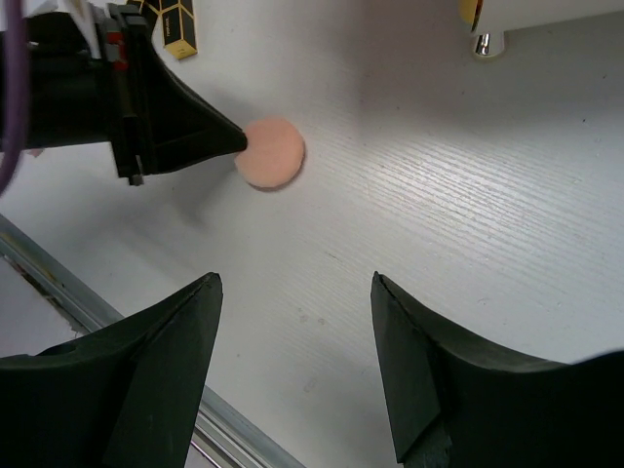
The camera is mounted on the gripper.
Prompt: What's the range from the camera to the disc located at x=274, y=153?
Response: 31.8 centimetres

Prompt: Tell me if pixel x=494, y=167 is farther away than pixel x=328, y=133.
Response: no

Prompt: How far from the camera would you say pixel x=545, y=251 is?
Response: 25.8 centimetres

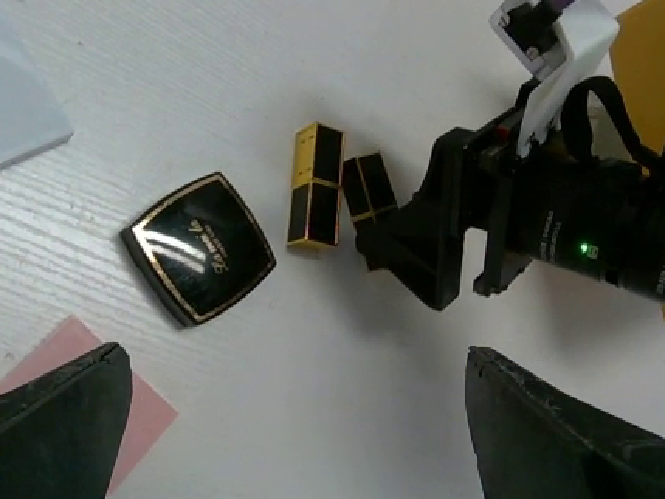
Prompt: What's the range from the camera to pixel x=321, y=485?
Response: 35.7 centimetres

Prompt: Tell me if pixel x=135, y=123 is farther away than pixel x=329, y=103.
Response: no

Prompt: How far from the camera would you say the flat pink square located at x=151, y=397 is?
Response: 29.8 centimetres

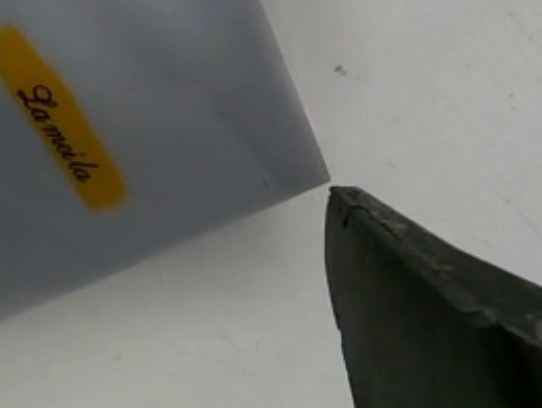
Prompt: What's the range from the camera to pixel x=265, y=110?
Response: 13.2 centimetres

Prompt: Tell me if the flat pale square located at x=27, y=106 is farther away than pixel x=61, y=295.
Response: no

Prompt: How far from the camera would you say pixel x=85, y=406 is?
Response: 19.9 centimetres

